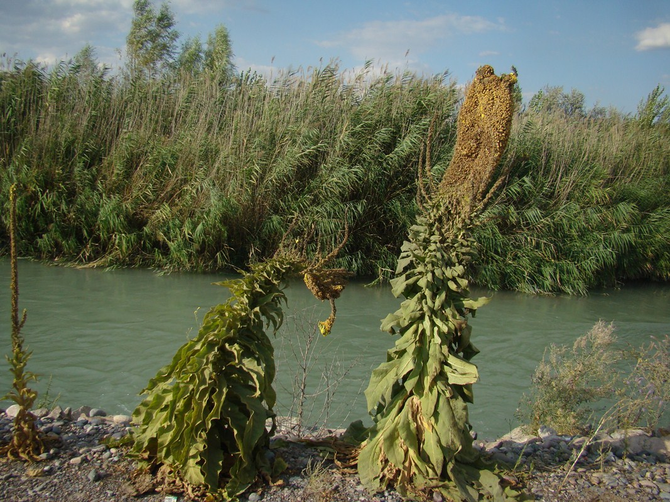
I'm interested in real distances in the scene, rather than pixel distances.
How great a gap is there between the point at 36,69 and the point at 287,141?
532 cm

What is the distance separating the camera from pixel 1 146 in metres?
10.5

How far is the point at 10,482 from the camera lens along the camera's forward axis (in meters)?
2.56

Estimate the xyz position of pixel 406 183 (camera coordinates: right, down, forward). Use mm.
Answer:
(1255, -1183, 10102)

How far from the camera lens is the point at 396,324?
2.71 metres

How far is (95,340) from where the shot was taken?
630 centimetres

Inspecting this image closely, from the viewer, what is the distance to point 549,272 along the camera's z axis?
10000 mm

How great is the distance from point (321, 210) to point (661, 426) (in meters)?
5.73

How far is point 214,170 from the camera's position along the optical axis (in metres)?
9.71

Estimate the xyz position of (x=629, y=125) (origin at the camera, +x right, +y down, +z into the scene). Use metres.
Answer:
(6.94, -2.95, 13.58)

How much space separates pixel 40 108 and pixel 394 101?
6.64 m

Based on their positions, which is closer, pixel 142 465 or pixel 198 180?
pixel 142 465

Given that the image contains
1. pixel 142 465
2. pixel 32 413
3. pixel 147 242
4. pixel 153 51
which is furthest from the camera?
pixel 153 51

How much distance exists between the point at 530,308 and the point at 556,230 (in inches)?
81.0

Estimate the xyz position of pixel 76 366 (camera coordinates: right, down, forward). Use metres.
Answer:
(-2.48, 1.11, 5.54)

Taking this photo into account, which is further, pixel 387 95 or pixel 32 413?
pixel 387 95

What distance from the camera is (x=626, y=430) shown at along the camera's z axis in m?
3.56

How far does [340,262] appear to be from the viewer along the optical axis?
9.30 m

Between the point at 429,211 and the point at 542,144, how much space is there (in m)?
9.04

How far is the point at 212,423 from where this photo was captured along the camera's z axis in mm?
2598

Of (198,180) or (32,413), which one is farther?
(198,180)

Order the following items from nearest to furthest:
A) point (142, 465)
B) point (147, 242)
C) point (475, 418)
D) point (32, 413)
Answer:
point (142, 465) → point (32, 413) → point (475, 418) → point (147, 242)

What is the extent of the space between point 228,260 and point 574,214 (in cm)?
621
